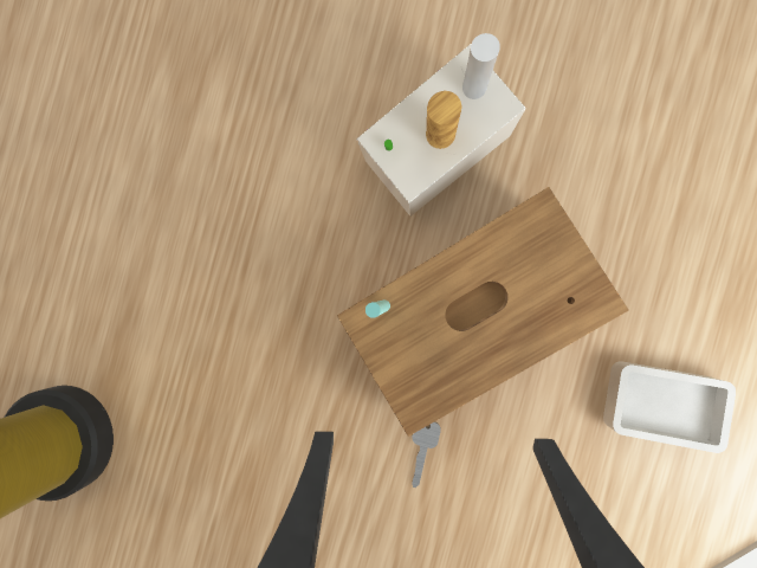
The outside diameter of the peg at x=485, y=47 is 1.6 cm.
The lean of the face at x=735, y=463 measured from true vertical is 90 deg.
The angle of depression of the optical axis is 84 deg.
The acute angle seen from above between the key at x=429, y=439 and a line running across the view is 77 deg.
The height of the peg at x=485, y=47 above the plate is 4.4 cm.
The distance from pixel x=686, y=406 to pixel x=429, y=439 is 18.7 cm.
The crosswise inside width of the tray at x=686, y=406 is 4.0 cm.
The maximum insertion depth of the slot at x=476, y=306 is 1.0 cm.
